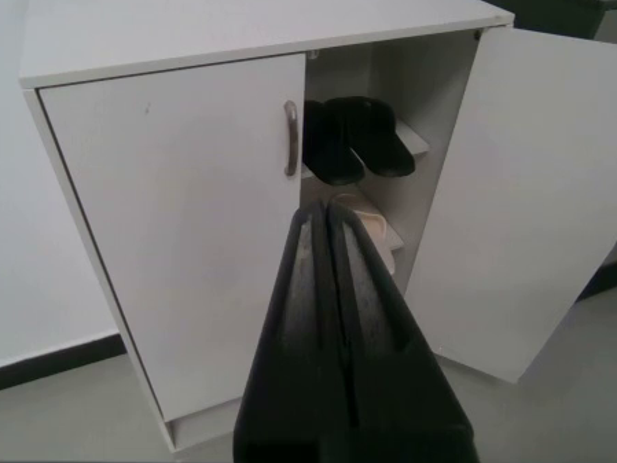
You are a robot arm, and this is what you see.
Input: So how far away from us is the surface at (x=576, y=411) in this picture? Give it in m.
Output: about 1.106 meters
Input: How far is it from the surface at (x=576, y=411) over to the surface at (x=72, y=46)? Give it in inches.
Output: about 49.7 inches
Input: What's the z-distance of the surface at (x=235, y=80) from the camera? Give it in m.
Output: about 0.440 meters
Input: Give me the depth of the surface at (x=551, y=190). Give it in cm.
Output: about 64.4 centimeters
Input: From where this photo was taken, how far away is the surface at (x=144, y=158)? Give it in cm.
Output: about 44.9 centimeters
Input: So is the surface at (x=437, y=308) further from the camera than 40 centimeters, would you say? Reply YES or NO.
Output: YES
